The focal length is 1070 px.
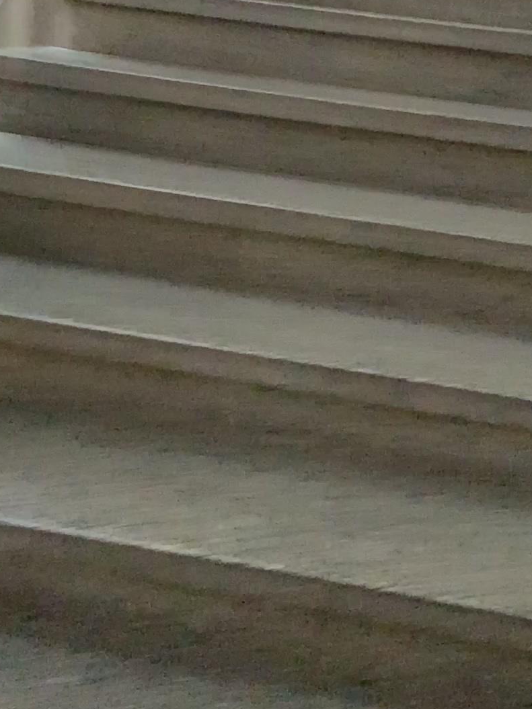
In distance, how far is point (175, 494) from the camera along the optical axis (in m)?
1.45

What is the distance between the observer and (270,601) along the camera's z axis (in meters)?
1.33

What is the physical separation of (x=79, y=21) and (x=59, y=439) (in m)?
1.25

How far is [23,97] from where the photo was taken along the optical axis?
2193mm

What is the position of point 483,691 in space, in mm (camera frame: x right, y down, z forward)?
(265, 411, 1323)

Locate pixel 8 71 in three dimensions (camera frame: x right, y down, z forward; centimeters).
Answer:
(-52, -57, 217)

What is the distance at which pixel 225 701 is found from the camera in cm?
130

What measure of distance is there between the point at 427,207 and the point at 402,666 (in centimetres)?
80

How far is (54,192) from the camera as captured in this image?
1877 mm

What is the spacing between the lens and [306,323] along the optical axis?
1695 mm

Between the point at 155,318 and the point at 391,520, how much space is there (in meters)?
0.49

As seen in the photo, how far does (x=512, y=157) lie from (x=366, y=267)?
1.34 ft

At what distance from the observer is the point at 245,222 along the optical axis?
1.83 metres

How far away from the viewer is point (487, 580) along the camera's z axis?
1300mm

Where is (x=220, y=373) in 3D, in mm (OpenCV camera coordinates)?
(-66, 28, 1574)

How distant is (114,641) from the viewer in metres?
1.38

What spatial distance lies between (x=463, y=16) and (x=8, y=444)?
1.45 metres
